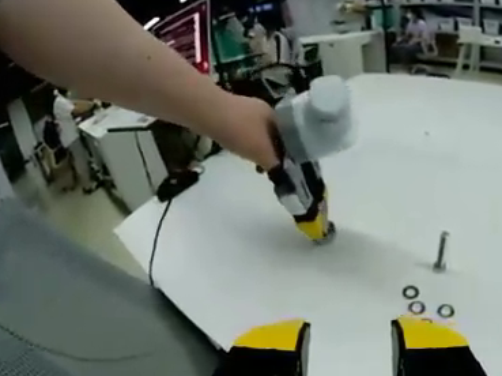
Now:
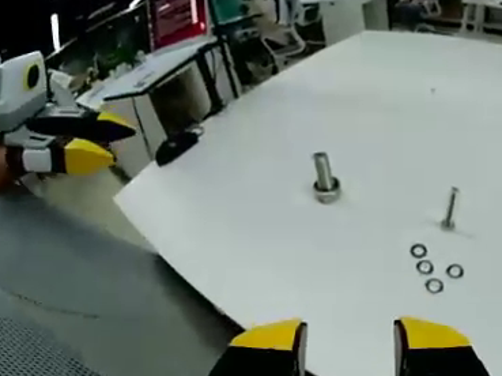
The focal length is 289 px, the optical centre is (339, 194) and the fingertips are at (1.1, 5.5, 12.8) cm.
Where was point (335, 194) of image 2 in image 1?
[330, 237]
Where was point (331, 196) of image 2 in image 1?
[326, 239]
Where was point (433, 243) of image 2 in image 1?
[424, 284]
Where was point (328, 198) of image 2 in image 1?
[324, 240]
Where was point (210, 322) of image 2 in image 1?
[209, 357]
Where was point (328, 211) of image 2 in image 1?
[324, 253]
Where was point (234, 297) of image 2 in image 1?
[233, 334]
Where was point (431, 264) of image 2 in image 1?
[423, 305]
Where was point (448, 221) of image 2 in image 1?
[439, 263]
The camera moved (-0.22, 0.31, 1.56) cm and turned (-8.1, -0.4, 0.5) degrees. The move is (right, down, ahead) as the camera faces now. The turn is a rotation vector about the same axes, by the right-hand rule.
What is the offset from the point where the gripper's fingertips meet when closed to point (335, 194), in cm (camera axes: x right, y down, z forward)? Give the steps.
Match in image 1: (330, 237)
Lens distortion: small
With the camera's turn undone = (330, 237) rotated by (8.1, 0.4, -0.5) degrees = (332, 196)
Shift in x = 332 − 335 = -3 px, too small to triangulate
Depth by eye ≈ 38.3 cm
Right of the camera = (x − centre x) × depth ÷ focal length = (335 − 339) × 38.3 ÷ 289 = -0.5 cm
Down from the camera = (y − centre y) × depth ÷ focal length = (194 − 194) × 38.3 ÷ 289 = 0.0 cm
Offset = (right, down, depth) − fingertips = (-0.5, 0.0, 38.3) − (1.1, 5.5, 12.8) = (-1.6, -5.5, 25.5) cm
If I closed now, would that point be between the fingertips? no
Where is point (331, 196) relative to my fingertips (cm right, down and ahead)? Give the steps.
Match in image 1: (326, 239)
Lens distortion: small
With the camera's turn undone = (326, 239) rotated by (8.1, 0.4, -0.5) degrees = (328, 198)
Shift in x = 328 − 331 = -3 px, too small to triangulate
Depth by eye ≈ 38.4 cm
Right of the camera = (x − centre x) × depth ÷ focal length = (331 − 339) × 38.4 ÷ 289 = -1.1 cm
Down from the camera = (y − centre y) × depth ÷ focal length = (196 − 194) × 38.4 ÷ 289 = 0.3 cm
Offset = (right, down, depth) − fingertips = (-1.1, 0.3, 38.4) − (1.1, 5.5, 12.8) = (-2.2, -5.2, 25.6) cm
If I closed now, would that point be between the fingertips? no
